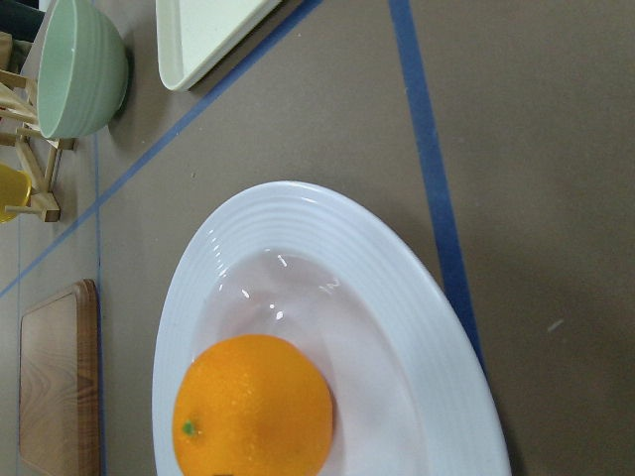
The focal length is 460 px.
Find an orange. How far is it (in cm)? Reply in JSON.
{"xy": [254, 406], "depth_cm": 18.1}
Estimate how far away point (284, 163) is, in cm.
25.5
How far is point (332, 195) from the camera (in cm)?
17.3
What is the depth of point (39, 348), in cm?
57.8
